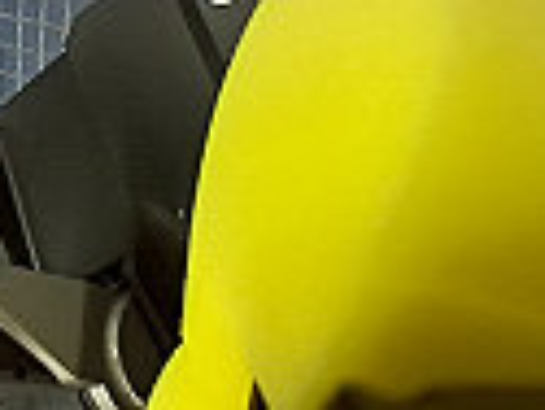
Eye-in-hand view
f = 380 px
At what distance from the camera does point (89,320) appear? No need to be exact.
=> 27 cm.
how much further is point (137,181) than point (32,359) from the cam
No need to be exact.
=> 9 cm.
what depth is point (32,316) at
No need to be exact.
=> 24 cm.
How far does point (194,85) sit from point (128,128)? No need to be exact.
=> 8 cm.
Check whether the distance from the camera to point (71,189) is below 90 cm.
=> Yep.
What's the camera's distance to point (194,85)? No need to be exact.
=> 30 cm.
Work out how far point (128,128) is from the camera's viewpoint. No need to be exact.
=> 33 cm.
Point (89,320) to point (32,359), how far? No need to be exact.
=> 4 cm.
